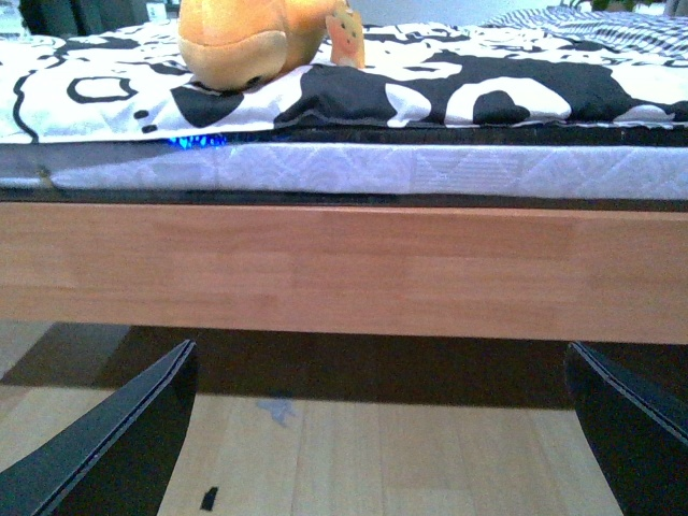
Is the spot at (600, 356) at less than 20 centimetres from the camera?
yes
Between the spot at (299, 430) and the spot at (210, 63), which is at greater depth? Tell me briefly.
Looks like the spot at (299, 430).
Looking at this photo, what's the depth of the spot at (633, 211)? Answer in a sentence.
It's roughly 43.0 centimetres from the lens.
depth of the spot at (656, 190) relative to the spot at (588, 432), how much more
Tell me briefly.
33.1 centimetres, approximately.
